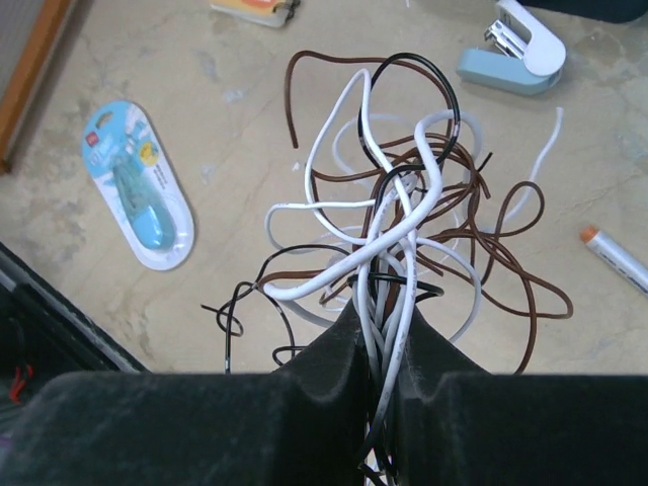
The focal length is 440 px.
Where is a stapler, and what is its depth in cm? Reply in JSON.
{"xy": [521, 71], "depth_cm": 28.5}
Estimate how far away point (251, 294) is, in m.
0.365
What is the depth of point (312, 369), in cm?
7.9
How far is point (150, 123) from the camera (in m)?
0.394
